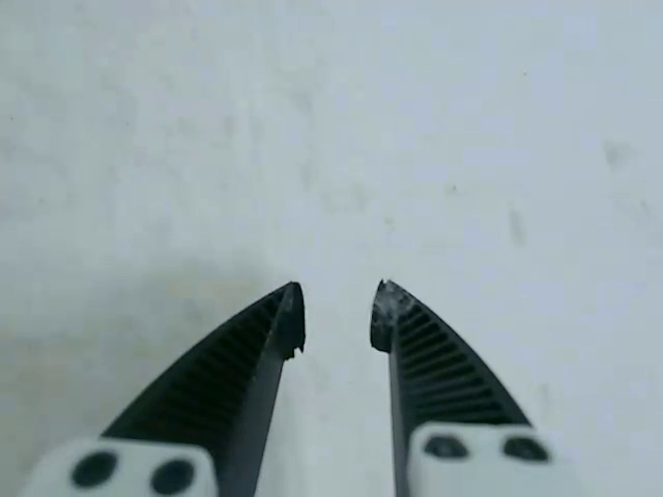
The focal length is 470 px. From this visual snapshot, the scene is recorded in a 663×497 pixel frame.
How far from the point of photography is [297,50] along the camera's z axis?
194 millimetres

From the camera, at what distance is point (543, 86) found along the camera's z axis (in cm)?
22.9

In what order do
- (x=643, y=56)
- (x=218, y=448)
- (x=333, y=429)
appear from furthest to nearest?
(x=643, y=56)
(x=333, y=429)
(x=218, y=448)

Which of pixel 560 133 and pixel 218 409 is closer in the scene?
pixel 218 409

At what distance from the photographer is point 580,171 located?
22.9cm

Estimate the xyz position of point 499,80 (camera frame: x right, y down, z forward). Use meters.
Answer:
(0.075, -0.080, 0.221)

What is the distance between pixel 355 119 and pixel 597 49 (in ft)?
0.470

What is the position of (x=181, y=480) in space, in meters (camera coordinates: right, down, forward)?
(-0.026, 0.038, 0.077)

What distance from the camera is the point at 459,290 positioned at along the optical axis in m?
0.197

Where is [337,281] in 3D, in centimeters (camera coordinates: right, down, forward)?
(-0.1, 1.3, 18.3)

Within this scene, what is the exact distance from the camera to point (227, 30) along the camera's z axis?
0.611ft

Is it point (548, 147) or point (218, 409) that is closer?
point (218, 409)

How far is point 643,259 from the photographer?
0.753 ft

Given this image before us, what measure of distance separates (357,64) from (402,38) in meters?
0.026

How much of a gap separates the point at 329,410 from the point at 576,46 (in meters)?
0.215

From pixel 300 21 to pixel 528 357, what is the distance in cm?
17.2

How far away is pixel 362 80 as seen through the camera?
0.200 metres

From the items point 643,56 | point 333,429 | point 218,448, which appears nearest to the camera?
point 218,448

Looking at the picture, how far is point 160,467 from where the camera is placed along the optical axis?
76 mm

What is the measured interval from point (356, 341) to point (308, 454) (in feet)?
0.143

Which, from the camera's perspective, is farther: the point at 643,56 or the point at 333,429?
the point at 643,56

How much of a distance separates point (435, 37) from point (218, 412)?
18.9 cm

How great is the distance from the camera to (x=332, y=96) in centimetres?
19.5
